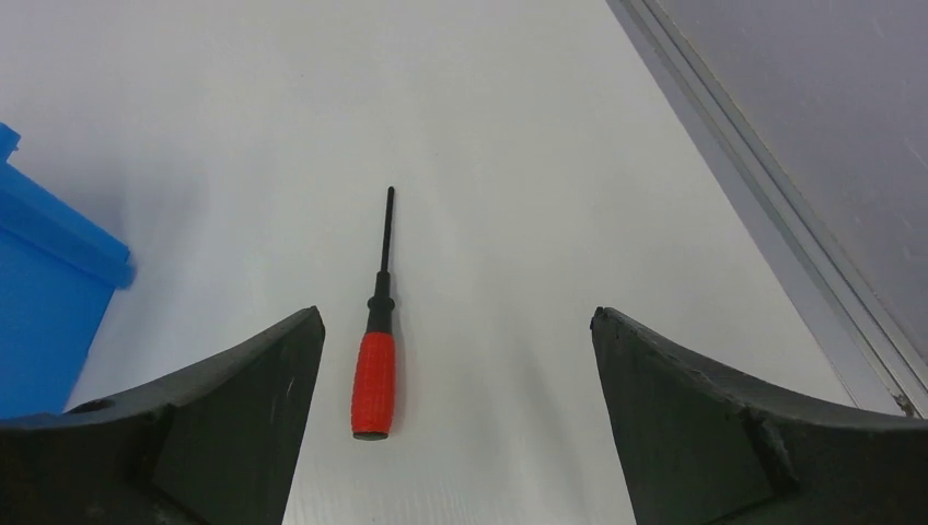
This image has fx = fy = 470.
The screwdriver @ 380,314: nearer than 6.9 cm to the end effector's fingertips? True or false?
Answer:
false
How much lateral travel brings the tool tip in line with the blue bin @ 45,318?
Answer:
left 22.9 cm
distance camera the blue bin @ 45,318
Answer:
about 26.0 cm
